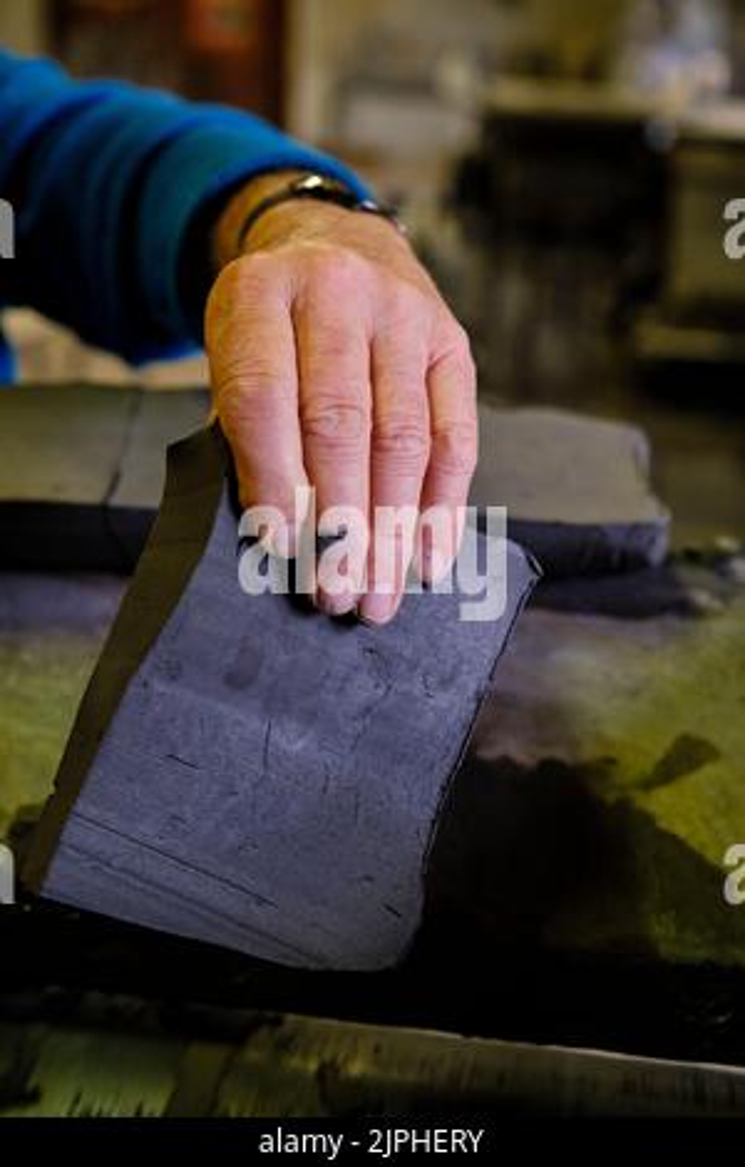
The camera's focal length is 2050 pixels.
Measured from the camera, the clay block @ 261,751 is 84.7 cm away.
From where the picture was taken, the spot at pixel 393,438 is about 86.6 cm away.
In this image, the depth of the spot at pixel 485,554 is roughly 88.7 cm.
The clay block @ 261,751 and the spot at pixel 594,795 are 16.9 cm apart.
